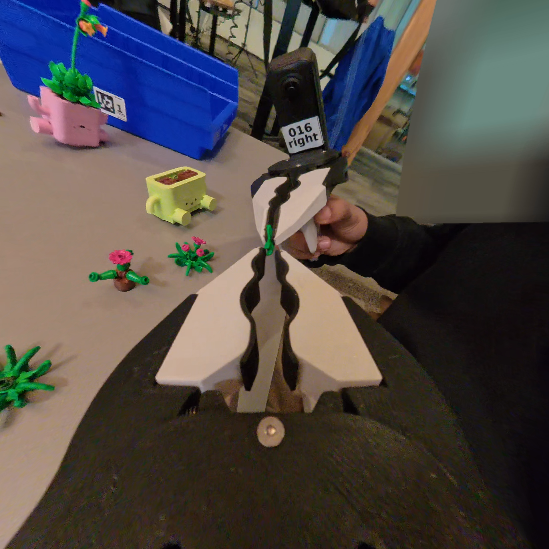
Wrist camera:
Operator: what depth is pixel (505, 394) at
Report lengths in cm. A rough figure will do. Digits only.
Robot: 16
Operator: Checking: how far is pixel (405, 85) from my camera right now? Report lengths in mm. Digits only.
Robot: 4262
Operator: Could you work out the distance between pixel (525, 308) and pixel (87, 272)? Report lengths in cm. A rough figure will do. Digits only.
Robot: 35
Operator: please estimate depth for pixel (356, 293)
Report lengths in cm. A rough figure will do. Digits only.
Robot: 85
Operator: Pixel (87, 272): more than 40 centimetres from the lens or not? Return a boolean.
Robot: False
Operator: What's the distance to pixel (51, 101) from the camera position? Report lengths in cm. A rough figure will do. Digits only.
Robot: 25
